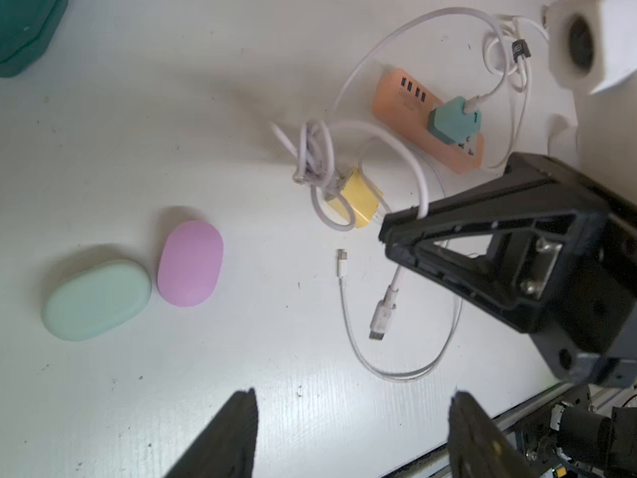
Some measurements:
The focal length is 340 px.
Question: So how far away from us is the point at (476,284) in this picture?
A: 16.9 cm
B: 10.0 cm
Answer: A

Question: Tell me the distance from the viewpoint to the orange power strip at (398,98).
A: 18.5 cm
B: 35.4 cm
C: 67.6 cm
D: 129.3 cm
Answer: B

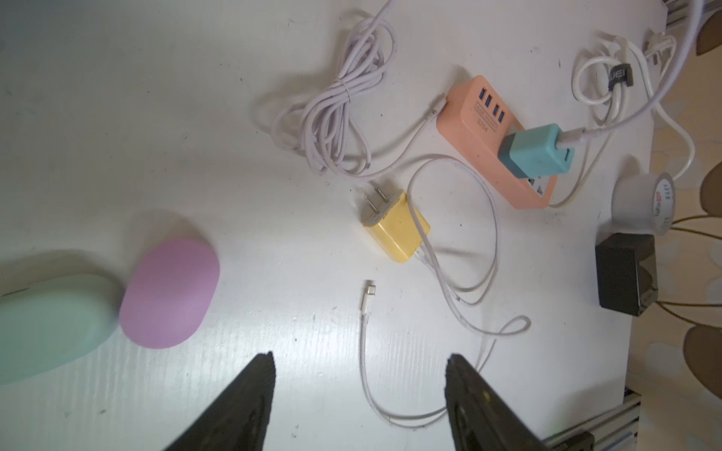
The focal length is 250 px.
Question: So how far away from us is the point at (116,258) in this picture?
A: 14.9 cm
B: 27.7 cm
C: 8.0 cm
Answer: A

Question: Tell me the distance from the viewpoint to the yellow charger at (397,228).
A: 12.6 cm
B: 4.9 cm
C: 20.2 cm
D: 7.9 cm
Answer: C

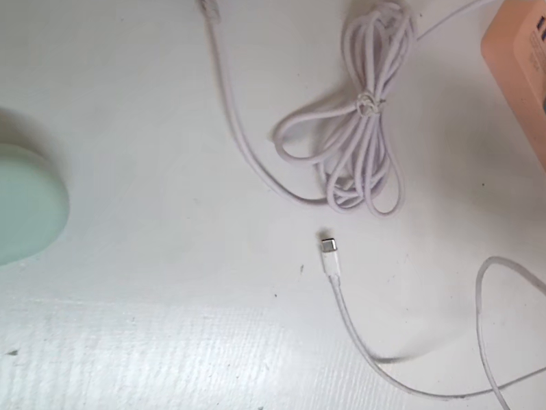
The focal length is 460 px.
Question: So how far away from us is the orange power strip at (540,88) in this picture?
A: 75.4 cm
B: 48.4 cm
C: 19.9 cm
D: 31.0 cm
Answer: D

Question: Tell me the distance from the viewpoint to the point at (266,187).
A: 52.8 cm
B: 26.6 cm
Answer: B

